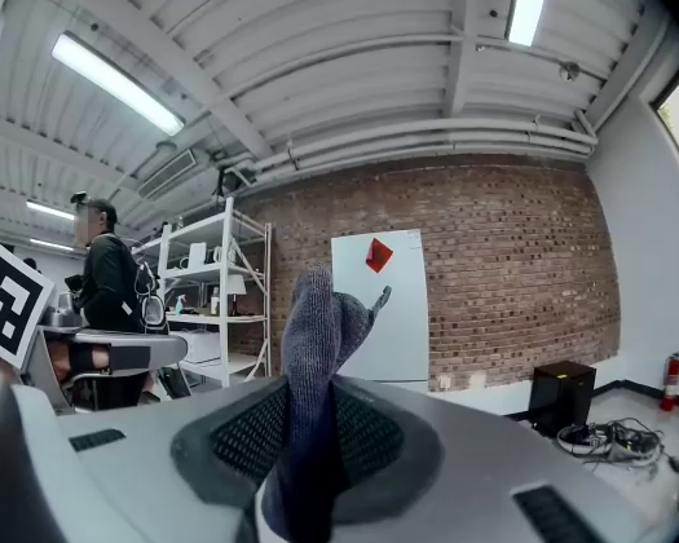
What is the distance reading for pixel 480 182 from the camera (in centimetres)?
165.0

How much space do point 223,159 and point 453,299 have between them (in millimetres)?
2715

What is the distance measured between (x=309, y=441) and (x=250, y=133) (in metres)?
2.268

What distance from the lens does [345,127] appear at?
71.33 inches

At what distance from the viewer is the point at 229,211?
54.25 inches

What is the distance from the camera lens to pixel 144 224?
2.637 metres

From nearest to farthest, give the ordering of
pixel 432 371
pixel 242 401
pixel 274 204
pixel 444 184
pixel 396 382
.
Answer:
pixel 242 401 < pixel 396 382 < pixel 432 371 < pixel 444 184 < pixel 274 204

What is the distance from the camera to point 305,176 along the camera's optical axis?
207.1cm

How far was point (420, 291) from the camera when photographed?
1049mm

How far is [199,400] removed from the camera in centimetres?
6.0

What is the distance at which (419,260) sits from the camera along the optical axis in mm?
1079

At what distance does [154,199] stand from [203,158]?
116.1 cm

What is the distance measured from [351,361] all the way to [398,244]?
71.1 centimetres

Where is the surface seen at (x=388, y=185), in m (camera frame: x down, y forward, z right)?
(-0.835, 1.840, 0.490)

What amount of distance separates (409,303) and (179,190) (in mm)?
2780

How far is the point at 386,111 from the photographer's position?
5.358 ft

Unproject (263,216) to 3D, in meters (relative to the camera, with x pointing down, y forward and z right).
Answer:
(-0.644, 2.108, -0.865)

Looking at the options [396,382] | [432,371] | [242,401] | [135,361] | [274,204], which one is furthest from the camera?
[274,204]

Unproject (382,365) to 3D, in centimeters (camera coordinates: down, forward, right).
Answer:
(51.1, 101.5, 24.4)

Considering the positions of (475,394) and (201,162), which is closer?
(475,394)

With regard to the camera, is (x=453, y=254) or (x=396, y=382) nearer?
(x=396, y=382)

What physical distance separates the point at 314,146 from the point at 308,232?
809mm

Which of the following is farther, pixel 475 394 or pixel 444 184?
pixel 444 184
